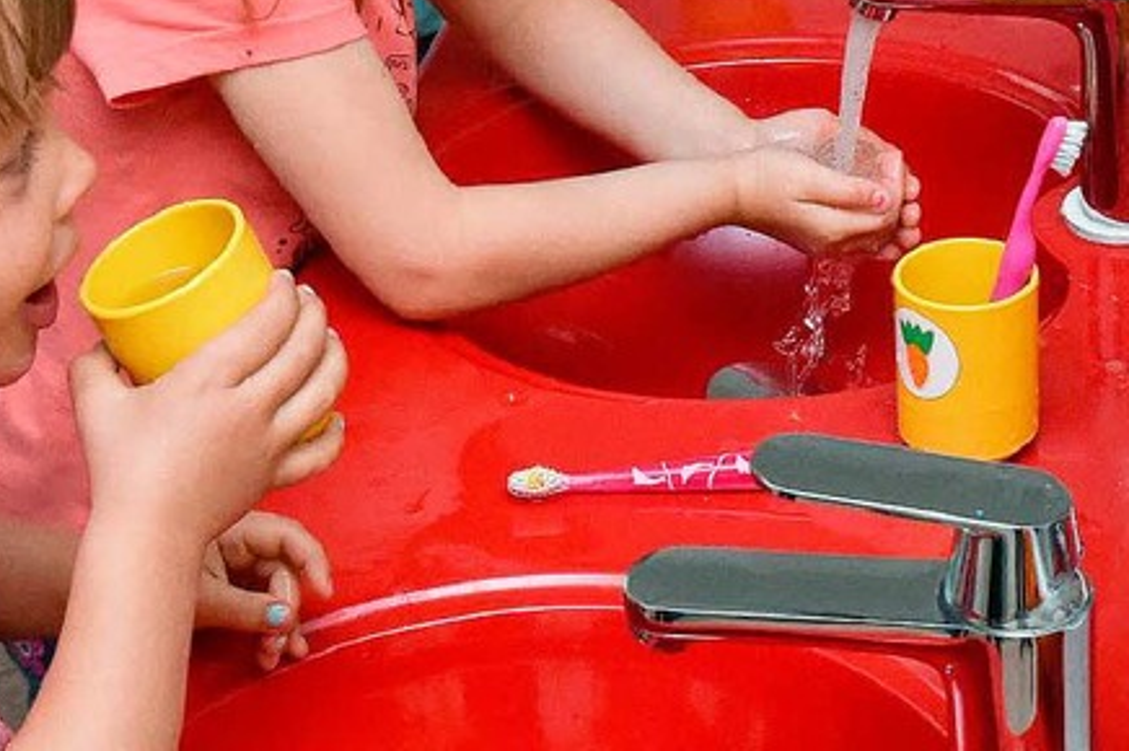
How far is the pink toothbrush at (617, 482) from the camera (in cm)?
190.5
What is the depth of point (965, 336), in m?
1.885
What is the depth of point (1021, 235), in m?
1.891
